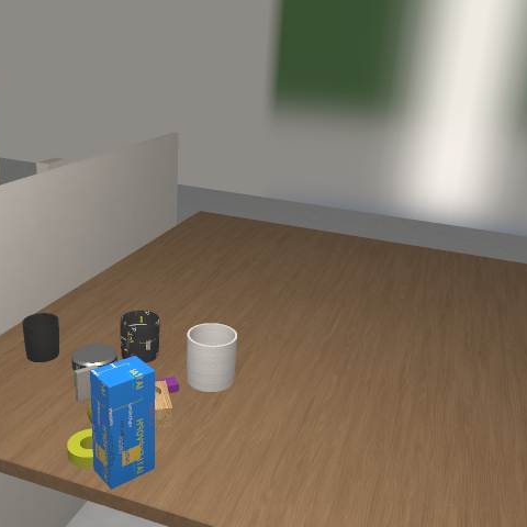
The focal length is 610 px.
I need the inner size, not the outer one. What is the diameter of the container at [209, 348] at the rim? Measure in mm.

85 millimeters

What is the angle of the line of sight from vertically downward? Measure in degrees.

69°

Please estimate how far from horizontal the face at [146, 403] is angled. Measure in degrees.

90°

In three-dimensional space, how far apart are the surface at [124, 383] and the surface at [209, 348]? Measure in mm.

280 millimeters

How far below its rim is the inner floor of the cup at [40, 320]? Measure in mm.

70 millimeters

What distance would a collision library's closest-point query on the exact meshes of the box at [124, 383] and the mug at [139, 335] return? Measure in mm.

235 millimeters

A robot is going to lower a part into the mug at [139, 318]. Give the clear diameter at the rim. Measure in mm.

74 millimeters

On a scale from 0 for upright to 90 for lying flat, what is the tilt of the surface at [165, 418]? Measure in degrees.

0°

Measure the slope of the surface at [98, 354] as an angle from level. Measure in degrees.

0°

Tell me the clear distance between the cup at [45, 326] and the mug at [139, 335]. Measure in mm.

119 millimeters

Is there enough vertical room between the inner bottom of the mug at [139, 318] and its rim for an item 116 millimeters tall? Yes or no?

no

